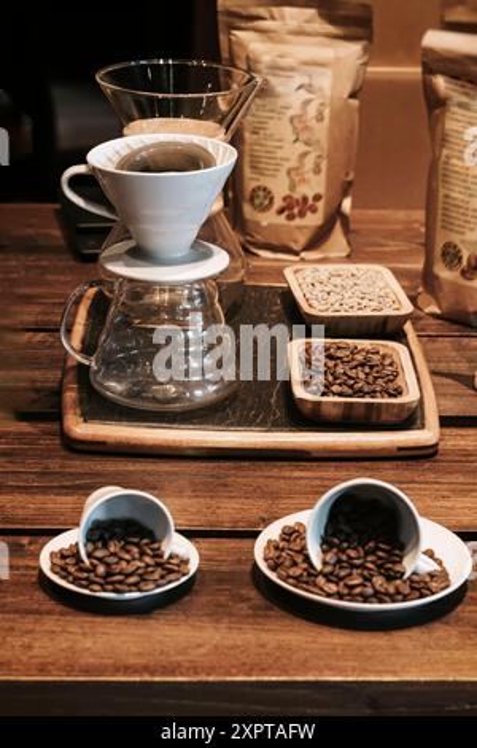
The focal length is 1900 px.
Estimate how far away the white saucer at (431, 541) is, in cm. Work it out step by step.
Opposite edges: (252, 554), (471, 571)
True size ~ 15.9 cm
Size in pixels = sqrt((471 - 252)**2 + (571 - 554)**2) = 220 px
Depth = focal length * true size / size in pixels = 1900 * 15.9 / 220 = 137.3 cm
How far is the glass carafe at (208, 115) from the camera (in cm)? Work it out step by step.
Opposite edges: (103, 68), (237, 303)
True size ~ 24.8 cm
Size in pixels = sqrt((237 - 103)**2 + (303 - 68)**2) = 271 px
Depth = focal length * true size / size in pixels = 1900 * 24.8 / 271 = 173.9 cm
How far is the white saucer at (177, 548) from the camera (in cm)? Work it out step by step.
Opposite edges: (38, 563), (198, 568)
True size ~ 11.5 cm
Size in pixels = sqrt((198 - 38)**2 + (568 - 563)**2) = 160 px
Depth = focal length * true size / size in pixels = 1900 * 11.5 / 160 = 136.6 cm
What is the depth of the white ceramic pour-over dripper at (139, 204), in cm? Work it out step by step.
Opposite edges: (66, 169), (194, 241)
True size ~ 11.4 cm
Size in pixels = sqrt((194 - 66)**2 + (241 - 169)**2) = 147 px
Depth = focal length * true size / size in pixels = 1900 * 11.4 / 147 = 147.3 cm
